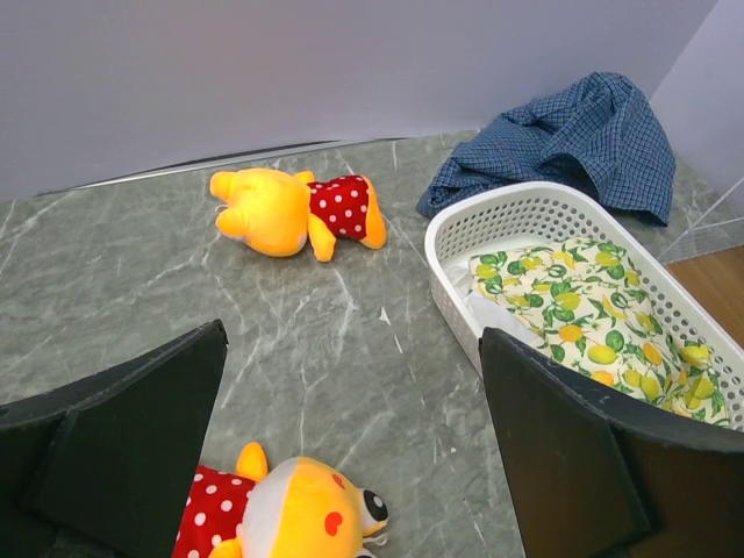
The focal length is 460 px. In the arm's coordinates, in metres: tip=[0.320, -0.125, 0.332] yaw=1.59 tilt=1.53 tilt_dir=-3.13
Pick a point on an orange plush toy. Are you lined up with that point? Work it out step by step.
Orange plush toy: pixel (277, 208)
Spot straight below the gripper: (325, 495)
Offset right in the picture ≈ -0.074 m
Offset up in the picture ≈ 0.284 m
Picture right, in the arm's axes = (cos(yaw), sin(yaw)) = (cos(1.59), sin(1.59)) = (-0.019, 1.000)
Picture up, in the arm's axes = (-sin(yaw), cos(yaw)) = (-1.000, -0.019)
Move = offset right · picture right + offset up · picture up = -0.074 · (-0.019, 1.000) + 0.284 · (-1.000, -0.019) = (-0.283, -0.079) m
New position = tip + move = (0.320, -0.125) + (-0.283, -0.079) = (0.037, -0.204) m
Distance to move = √((-0.283)² + (-0.079)²) = 0.294 m
Lined up (within 0.02 m)? 0.294 ≥ 0.02, so no
